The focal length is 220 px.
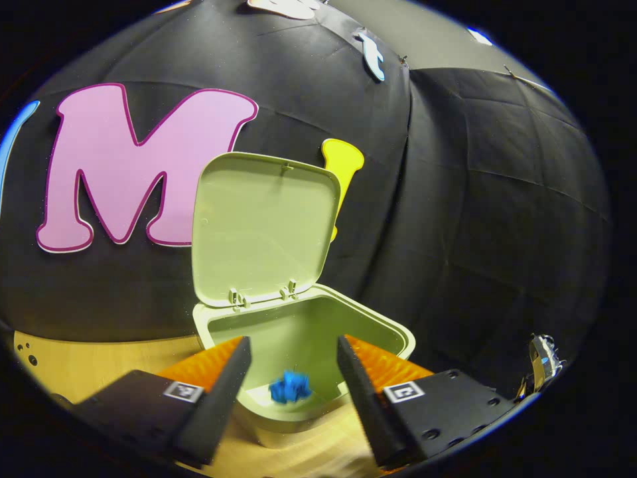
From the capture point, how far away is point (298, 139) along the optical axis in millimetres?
381

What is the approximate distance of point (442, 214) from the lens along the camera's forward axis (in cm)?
61.3

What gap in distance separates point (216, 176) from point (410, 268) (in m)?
0.676

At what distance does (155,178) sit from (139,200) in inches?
1.74

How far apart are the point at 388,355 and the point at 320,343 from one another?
27.7cm

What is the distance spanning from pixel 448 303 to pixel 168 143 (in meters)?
0.839

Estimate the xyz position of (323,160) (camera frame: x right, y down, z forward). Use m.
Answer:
(0.015, -0.197, 0.441)

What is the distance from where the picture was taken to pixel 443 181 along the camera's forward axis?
60.5 centimetres

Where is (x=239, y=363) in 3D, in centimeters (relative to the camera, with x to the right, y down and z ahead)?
(-4.3, 8.1, 9.6)

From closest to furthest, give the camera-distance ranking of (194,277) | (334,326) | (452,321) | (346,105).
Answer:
(194,277) → (334,326) → (346,105) → (452,321)

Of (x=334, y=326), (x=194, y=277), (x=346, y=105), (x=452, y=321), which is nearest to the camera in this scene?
(x=194, y=277)

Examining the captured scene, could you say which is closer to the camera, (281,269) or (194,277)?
(194,277)

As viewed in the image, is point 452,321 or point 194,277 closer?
point 194,277

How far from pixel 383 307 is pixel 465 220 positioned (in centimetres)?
45.6

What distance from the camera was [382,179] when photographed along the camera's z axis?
24.92 inches

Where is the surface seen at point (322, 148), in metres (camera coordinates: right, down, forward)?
(0.015, -0.223, 0.424)

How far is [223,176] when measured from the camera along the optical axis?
0.188 meters

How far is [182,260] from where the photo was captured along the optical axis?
306 millimetres

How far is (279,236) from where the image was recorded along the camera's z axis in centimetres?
26.6

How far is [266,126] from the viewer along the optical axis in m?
0.323

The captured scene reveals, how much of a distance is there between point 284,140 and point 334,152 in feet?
0.435

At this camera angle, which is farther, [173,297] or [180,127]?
[173,297]

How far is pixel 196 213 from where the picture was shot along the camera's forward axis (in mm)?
182
